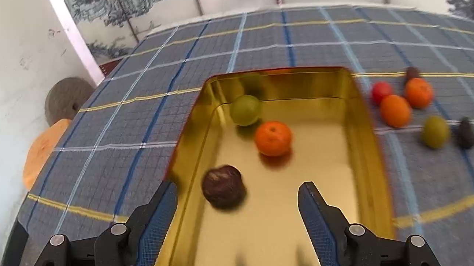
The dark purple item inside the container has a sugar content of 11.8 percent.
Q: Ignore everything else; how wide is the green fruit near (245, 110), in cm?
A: 3.7 cm.
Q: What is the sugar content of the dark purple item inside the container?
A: 11.8 percent
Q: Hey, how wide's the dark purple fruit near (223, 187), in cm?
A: 3.9 cm.
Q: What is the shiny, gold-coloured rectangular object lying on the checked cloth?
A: An open tin or tray
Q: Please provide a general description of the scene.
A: A two-fingered gripper is positioned above a table covered with a dark cloth patterned with blue, white and yellow lines. Some round, fruit-like items rest inside a shiny container in front of it. Further items of various colours are scattered on the cloth, mostly towards the right.
